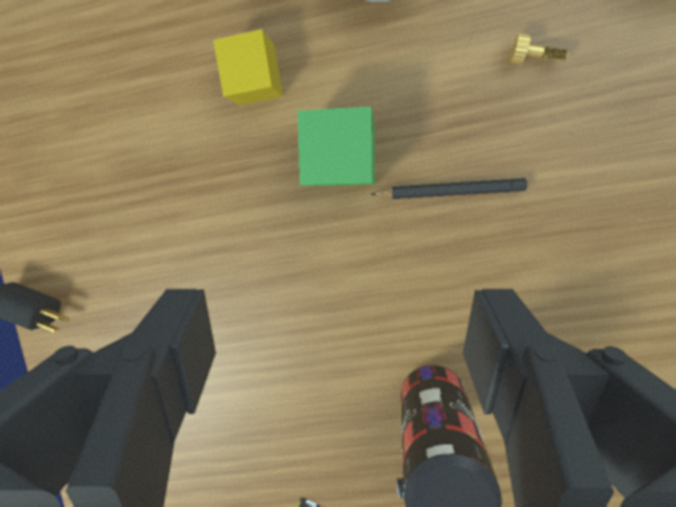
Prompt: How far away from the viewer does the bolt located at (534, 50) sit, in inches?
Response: 12.1 inches.

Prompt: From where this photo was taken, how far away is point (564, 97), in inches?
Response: 12.7 inches.

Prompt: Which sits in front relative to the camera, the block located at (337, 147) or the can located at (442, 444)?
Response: The can.

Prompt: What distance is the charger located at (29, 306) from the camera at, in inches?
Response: 14.5 inches.

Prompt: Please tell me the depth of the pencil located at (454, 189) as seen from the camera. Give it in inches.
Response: 13.1 inches.

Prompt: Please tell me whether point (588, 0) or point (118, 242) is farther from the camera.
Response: Point (118, 242).

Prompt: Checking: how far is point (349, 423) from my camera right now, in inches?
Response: 14.9 inches.

